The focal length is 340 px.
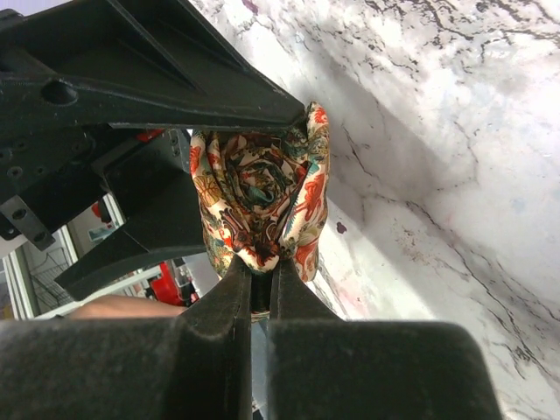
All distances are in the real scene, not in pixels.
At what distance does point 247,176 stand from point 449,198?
80 millimetres

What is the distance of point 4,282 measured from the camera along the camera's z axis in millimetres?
2075

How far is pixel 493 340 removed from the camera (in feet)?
0.457

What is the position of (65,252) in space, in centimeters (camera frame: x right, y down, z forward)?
(-142.9, 26.7, 223.7)

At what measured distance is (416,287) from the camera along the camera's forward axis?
16.8 centimetres

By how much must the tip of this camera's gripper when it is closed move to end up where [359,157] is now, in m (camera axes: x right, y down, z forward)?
(0.044, -0.046, 0.019)

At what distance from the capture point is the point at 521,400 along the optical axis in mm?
138

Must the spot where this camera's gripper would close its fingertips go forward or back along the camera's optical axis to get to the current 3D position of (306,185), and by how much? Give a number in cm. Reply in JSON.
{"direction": "back", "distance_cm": 2.7}

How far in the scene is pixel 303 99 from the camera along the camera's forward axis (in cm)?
18.9

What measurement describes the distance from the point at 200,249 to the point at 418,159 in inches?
5.00

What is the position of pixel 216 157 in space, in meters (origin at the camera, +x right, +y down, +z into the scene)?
(-0.026, -0.022, 0.135)

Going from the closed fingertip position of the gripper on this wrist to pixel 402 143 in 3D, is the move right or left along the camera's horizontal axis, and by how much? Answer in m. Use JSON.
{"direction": "right", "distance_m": 0.056}

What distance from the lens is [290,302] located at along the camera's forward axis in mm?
88

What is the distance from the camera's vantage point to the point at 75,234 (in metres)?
2.315

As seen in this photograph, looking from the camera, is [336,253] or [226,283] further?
[336,253]

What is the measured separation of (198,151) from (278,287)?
66 millimetres

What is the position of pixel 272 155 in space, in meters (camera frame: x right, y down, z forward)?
(-0.004, -0.024, 0.145)

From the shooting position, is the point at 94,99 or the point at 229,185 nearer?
the point at 94,99

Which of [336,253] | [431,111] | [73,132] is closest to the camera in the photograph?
[431,111]

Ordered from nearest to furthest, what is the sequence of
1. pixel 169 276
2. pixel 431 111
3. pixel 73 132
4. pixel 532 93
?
pixel 532 93
pixel 431 111
pixel 73 132
pixel 169 276

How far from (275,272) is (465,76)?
8.9 centimetres

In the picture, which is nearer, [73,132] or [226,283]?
[226,283]

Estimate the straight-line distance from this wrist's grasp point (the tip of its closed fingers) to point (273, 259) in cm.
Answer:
3.1

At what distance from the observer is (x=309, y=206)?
0.395ft

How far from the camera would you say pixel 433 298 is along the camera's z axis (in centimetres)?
16.0

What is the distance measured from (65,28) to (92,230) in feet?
8.443

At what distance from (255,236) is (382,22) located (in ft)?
0.306
